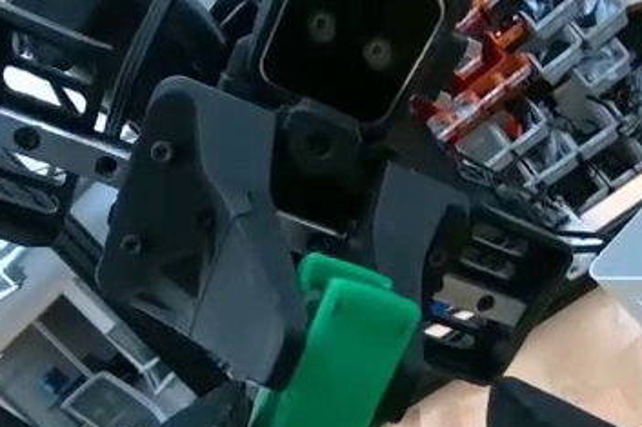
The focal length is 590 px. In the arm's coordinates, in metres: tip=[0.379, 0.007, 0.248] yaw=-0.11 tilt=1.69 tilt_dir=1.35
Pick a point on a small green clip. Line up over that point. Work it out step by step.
Small green clip: at (313, 417)
Where the gripper would land: (366, 401)
Gap right in the picture ≈ -0.007 m
Gap up in the picture ≈ -0.008 m
Picture right, in the arm's axes = (cos(yaw), sin(yaw)) = (cos(-0.11), sin(-0.11)) = (0.994, -0.110)
Picture up, in the arm's axes = (-sin(yaw), cos(yaw)) = (0.110, 0.994)
Move = gap right * picture right + gap up * picture up = -0.007 * (0.994, -0.110) + (-0.008) * (0.110, 0.994) = (-0.008, -0.007) m
Goal = tip + move = (0.379, 0.007) + (-0.008, -0.007) = (0.371, 0.000) m
Length of the move = sqrt((-0.008)^2 + (-0.007)^2) = 0.011 m
Already lined up (within 0.02 m)? 0.011 < 0.02, so yes
